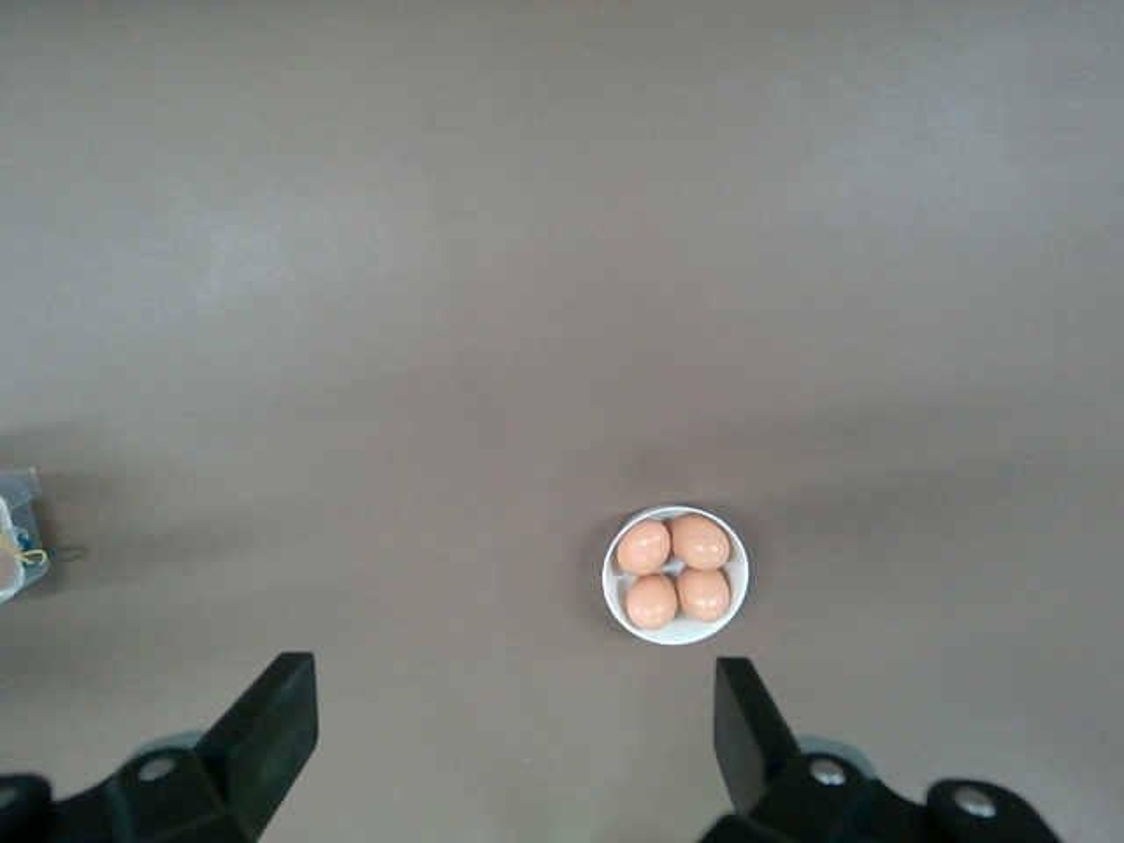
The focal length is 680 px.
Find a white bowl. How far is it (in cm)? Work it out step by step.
Position in the image: (685, 631)
Edges: (603, 575), (749, 575)
Size in the image = 749 - 603 = 146 px
True size ~ 11.9 cm
Depth = focal length * true size / size in the image = 680 * 11.9 / 146 = 55.4 cm
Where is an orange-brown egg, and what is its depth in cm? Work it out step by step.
Position in the image: (650, 601)
Edges: (651, 575), (651, 629)
Size in the image = 629 - 575 = 54 px
True size ~ 4.3 cm
Depth = focal length * true size / size in the image = 680 * 4.3 / 54 = 54.1 cm
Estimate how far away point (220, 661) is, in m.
0.607
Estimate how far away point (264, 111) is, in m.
0.524
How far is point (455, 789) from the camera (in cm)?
63.4
